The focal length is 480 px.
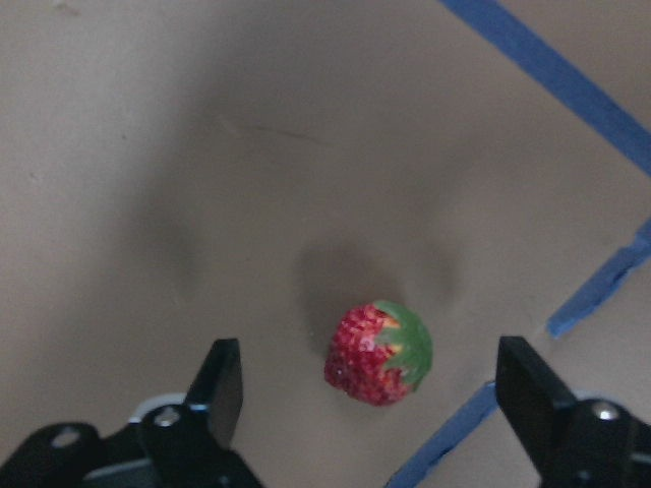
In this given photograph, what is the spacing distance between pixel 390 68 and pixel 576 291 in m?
0.095

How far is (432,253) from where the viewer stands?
15.8 centimetres

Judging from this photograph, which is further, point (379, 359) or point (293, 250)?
point (293, 250)

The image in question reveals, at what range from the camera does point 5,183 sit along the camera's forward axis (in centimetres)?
16.2

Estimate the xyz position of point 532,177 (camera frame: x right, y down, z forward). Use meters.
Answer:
(0.063, -0.020, 0.150)

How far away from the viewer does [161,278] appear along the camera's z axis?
0.167 metres

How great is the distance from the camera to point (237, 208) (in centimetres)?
15.9

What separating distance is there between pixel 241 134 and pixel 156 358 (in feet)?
0.290

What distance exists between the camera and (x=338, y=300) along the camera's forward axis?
16.5cm

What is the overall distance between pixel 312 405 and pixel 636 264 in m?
0.121

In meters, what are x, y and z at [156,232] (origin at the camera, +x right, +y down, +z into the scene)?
(-0.061, -0.003, 0.163)

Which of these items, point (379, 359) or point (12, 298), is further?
point (12, 298)

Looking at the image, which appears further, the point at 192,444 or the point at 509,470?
the point at 509,470

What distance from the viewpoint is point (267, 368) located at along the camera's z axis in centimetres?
17.3

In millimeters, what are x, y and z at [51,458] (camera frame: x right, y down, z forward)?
(-54, 41, 90)

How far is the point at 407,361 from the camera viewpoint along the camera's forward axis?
140mm

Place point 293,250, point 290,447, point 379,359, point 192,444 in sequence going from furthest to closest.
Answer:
1. point 290,447
2. point 293,250
3. point 379,359
4. point 192,444

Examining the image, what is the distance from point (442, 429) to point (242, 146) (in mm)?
124

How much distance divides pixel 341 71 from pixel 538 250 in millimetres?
86

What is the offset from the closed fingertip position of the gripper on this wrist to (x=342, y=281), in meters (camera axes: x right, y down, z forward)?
(-0.009, -0.025, 0.004)

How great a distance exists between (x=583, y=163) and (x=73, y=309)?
181mm

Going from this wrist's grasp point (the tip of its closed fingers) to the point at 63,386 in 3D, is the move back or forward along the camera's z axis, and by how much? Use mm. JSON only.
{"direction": "forward", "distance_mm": 22}

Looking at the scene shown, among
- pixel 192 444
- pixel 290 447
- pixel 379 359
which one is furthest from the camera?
pixel 290 447

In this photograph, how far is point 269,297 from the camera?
0.545ft

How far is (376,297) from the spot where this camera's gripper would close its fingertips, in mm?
20

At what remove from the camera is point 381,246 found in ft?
0.521

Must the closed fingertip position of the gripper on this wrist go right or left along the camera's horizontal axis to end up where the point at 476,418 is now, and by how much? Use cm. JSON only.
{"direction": "right", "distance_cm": 4.1}
